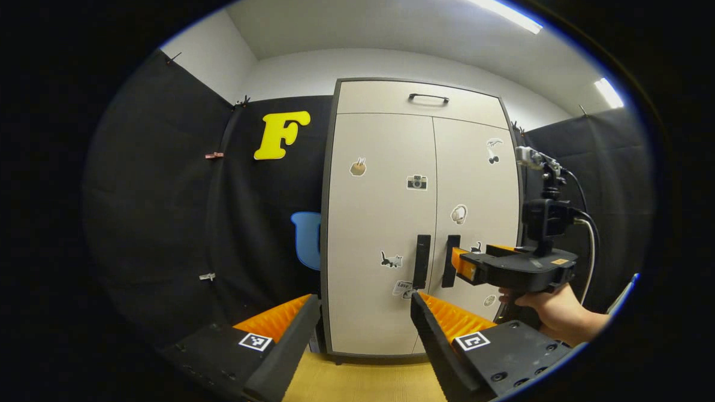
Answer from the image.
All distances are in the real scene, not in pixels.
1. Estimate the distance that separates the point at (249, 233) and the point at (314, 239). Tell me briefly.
Straight line: 34.3 cm.
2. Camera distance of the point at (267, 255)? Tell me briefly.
Depth: 82.6 cm.
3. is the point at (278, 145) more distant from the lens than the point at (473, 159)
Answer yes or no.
yes
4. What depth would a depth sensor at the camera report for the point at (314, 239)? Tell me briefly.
82.4 cm.
